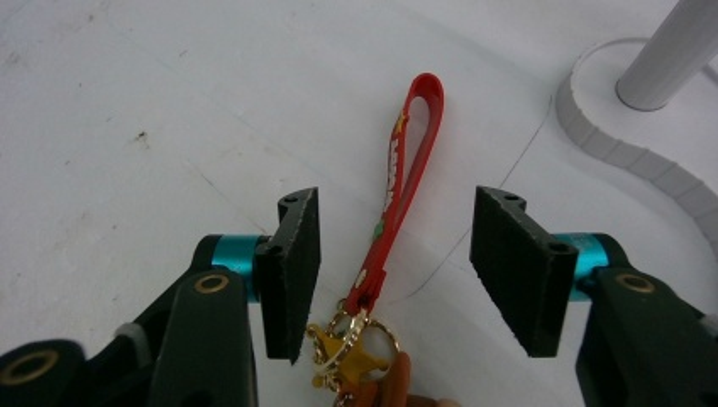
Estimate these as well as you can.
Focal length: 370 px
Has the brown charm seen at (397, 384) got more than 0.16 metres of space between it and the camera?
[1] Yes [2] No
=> 2
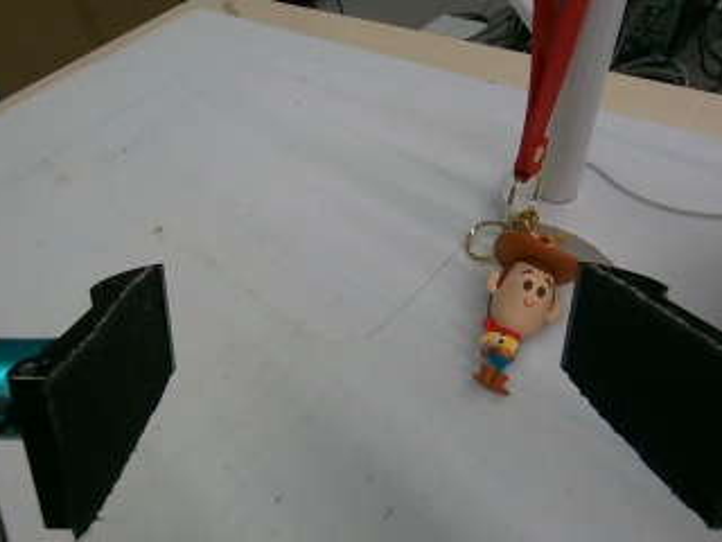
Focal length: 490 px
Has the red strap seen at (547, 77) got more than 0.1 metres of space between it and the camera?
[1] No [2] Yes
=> 2
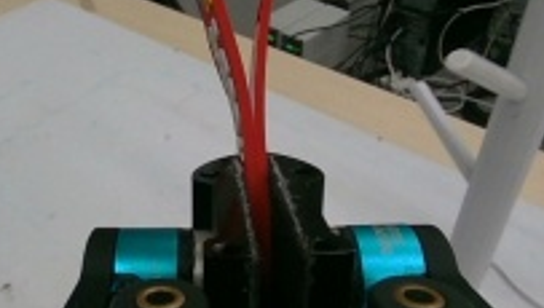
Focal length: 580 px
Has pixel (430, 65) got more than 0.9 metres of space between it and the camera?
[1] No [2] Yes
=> 2
